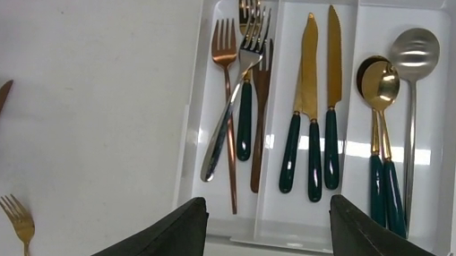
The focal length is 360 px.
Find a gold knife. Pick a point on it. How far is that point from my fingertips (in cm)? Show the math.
Where the fingertips would meet: pixel (267, 204), depth ≈ 14.9 cm
Gold knife: pixel (335, 46), depth ≈ 37.8 cm
Ahead = object depth − fingertip depth = 37.8 − 14.9 = 22.9 cm
Right of the fingertips ≈ 6.4 cm
Down from the fingertips ≈ -13.9 cm
Total distance = √(ahead² + right² + down²) = √(22.9² + 6.4² + (-13.9)²) = 27.5 cm
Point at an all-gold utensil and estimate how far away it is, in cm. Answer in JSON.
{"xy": [21, 217], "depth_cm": 40.2}
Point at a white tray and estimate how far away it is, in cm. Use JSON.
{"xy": [275, 218], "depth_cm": 37.1}
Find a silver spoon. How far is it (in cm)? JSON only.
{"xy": [415, 52], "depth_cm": 35.3}
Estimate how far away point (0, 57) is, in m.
0.420
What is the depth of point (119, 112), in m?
0.401
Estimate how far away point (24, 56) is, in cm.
41.7
